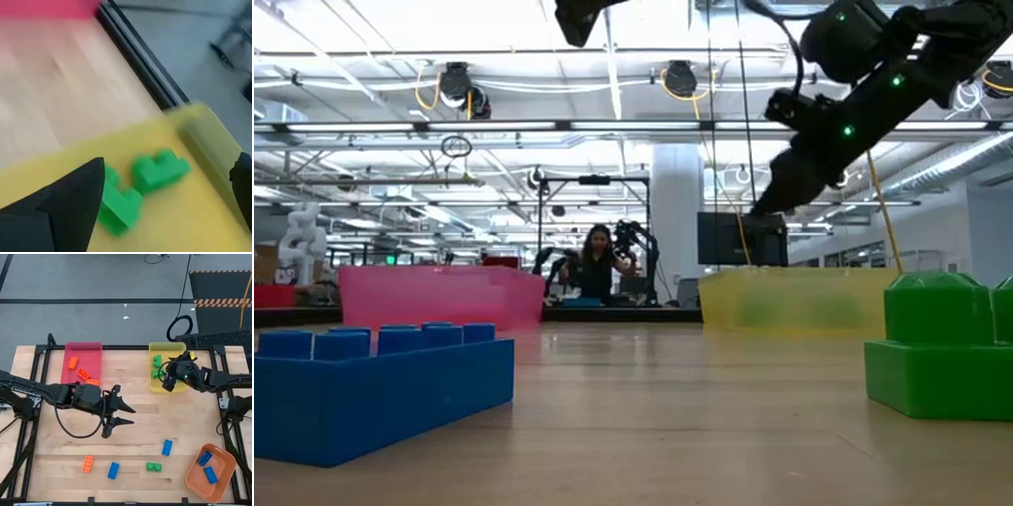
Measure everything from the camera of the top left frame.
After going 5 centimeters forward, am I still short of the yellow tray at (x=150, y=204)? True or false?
true

